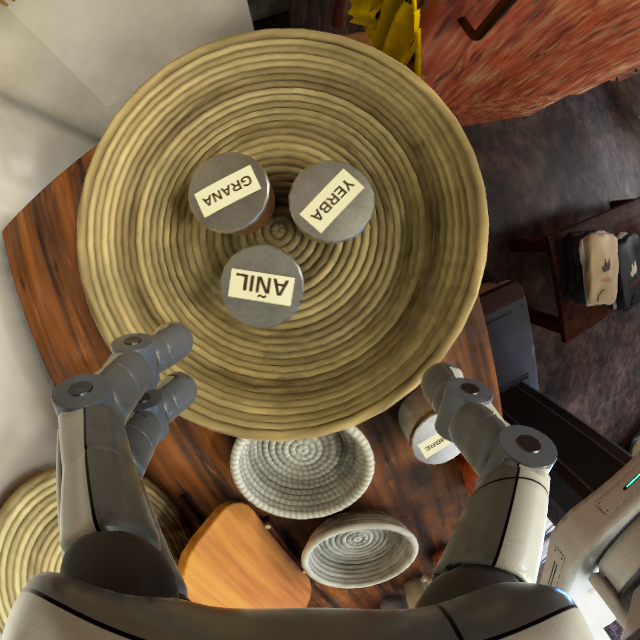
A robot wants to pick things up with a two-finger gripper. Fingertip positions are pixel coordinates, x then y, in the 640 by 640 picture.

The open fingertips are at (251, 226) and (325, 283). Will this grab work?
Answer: No

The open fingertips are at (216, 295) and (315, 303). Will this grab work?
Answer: Yes

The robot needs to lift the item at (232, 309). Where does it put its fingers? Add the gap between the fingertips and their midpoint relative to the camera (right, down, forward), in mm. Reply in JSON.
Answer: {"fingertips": [[232, 251], [306, 307]], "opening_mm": 82, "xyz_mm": [-44, -35, 270]}

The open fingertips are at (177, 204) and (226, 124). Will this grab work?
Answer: No

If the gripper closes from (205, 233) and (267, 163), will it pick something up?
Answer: Yes

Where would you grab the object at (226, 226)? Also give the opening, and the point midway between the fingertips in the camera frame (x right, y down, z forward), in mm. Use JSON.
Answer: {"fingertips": [[205, 237], [268, 160]], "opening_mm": 88, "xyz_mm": [-73, -106, 254]}

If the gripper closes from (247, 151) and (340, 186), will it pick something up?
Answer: No

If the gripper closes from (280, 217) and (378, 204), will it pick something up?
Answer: Yes

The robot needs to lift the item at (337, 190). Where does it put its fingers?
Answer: [[282, 188], [376, 226]]

